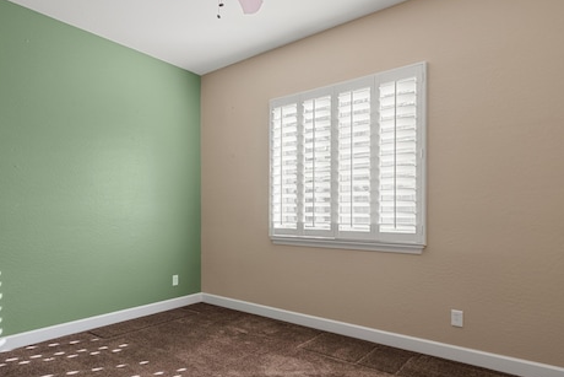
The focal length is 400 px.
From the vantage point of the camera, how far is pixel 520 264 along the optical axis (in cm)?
286

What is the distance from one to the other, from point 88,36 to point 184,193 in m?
1.87

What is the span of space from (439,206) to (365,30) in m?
1.63

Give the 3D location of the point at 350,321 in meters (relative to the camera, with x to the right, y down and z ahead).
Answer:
(0.60, 1.19, 3.58)

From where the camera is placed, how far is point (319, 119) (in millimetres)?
3793

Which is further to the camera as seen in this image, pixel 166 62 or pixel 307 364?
pixel 166 62

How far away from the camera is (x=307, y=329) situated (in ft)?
12.2

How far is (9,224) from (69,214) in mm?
507

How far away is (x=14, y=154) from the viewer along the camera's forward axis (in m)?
3.10

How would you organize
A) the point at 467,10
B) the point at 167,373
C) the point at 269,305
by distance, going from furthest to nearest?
the point at 269,305 > the point at 467,10 > the point at 167,373

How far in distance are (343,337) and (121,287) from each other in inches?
86.8

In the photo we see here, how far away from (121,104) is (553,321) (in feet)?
13.1

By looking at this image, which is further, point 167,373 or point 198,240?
point 198,240

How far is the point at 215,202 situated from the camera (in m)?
4.67

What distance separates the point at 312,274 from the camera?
3.83 m

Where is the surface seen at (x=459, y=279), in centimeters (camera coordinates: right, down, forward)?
(131, 68, 308)

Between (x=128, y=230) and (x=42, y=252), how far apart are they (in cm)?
87

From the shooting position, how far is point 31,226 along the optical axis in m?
3.18

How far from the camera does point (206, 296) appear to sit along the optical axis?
4666 mm

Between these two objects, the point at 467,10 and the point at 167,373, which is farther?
the point at 467,10

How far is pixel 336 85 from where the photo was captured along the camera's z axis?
3.71 metres

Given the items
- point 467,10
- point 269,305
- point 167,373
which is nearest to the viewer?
point 167,373

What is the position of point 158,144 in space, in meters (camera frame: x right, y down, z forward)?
(-1.36, -0.48, 4.32)
